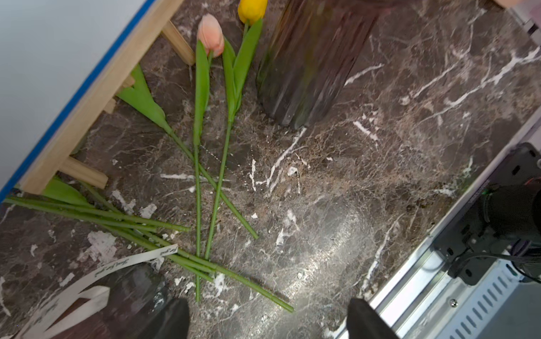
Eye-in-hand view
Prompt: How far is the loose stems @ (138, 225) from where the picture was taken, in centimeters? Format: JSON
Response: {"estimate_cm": 28.8}

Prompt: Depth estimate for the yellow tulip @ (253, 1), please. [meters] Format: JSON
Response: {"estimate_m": 0.306}

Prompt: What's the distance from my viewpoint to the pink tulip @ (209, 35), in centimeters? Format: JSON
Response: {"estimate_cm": 29.2}

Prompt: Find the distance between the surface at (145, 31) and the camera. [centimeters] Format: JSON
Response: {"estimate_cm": 23.0}

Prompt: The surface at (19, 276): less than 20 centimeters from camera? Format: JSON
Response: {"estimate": false}

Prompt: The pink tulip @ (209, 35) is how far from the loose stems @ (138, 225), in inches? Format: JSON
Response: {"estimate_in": 9.1}

